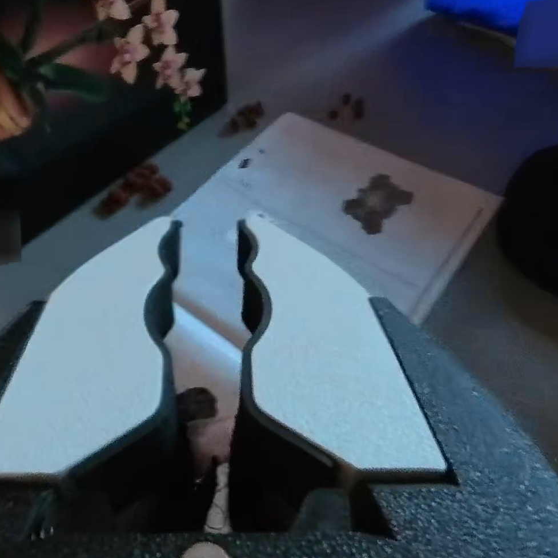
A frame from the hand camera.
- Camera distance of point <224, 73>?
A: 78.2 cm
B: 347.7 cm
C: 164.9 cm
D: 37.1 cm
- D: 37.1 cm
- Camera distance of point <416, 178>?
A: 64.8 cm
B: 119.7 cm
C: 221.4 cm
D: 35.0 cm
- D: 35.0 cm
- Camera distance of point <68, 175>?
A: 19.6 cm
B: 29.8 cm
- B: 29.8 cm
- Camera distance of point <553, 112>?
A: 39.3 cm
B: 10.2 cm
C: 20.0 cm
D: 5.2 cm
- A: 39.3 cm
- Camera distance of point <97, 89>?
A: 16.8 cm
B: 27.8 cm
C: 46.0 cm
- B: 27.8 cm
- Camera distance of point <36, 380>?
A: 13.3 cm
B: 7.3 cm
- B: 7.3 cm
